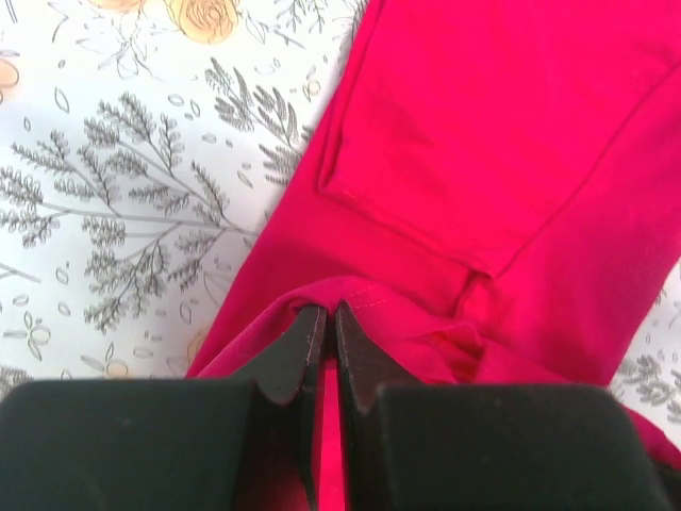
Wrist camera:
Straight-line distance, the surface at 645,47 to the surface at 184,287? Answer in cm. Just the number.
Answer:
26.3
For this image, determine the depth of the surface at 524,64. Answer in cm. Just the number.
Answer:
20.2
what depth is the surface at 630,101 at
Answer in cm. Just the number.
Answer:
21.7
Could you estimate how far the surface at 518,285 is from the camera? Answer in cm. Just the number.
Answer:
21.1
